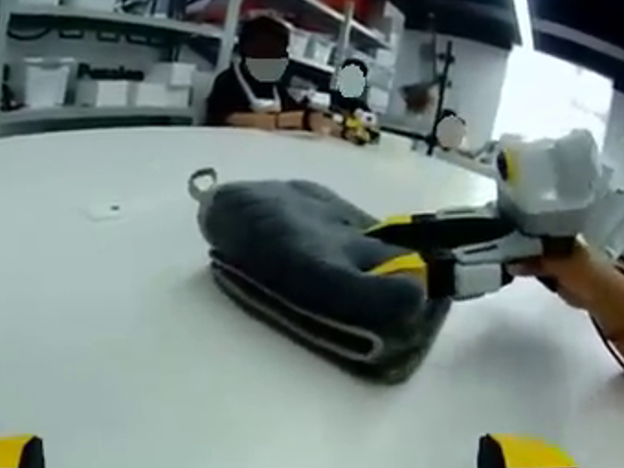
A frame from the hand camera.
Please compare the spot at pixel (401, 465) and the spot at pixel (417, 261) and say which is nearer to the camera. -> spot at pixel (401, 465)
Estimate the distance between the camera and the spot at pixel (494, 76). Give it in feet. Digits only. -> 18.0
Could you check if the spot at pixel (501, 89) is closer to the camera than 40 feet? -> yes
What is the Euclidean distance between the spot at pixel (401, 465) and the spot at pixel (485, 189)? Give it in feet. Digits only. -> 4.2
